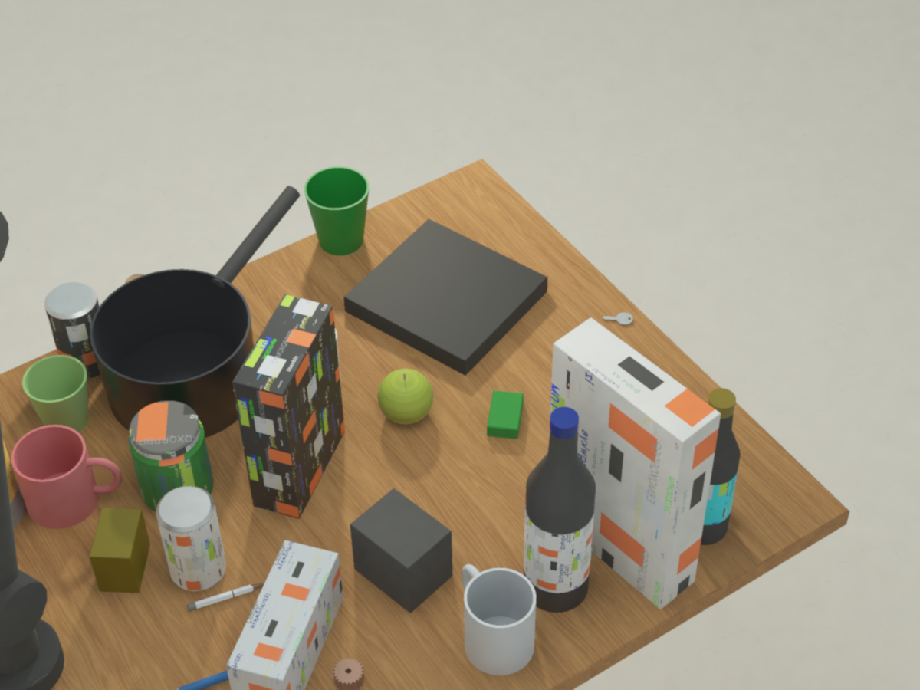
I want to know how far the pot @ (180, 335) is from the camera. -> 2.22 meters
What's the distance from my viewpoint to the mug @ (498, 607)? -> 1.90 meters
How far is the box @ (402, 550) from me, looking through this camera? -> 1.87 meters
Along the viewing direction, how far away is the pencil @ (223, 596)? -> 1.93 meters
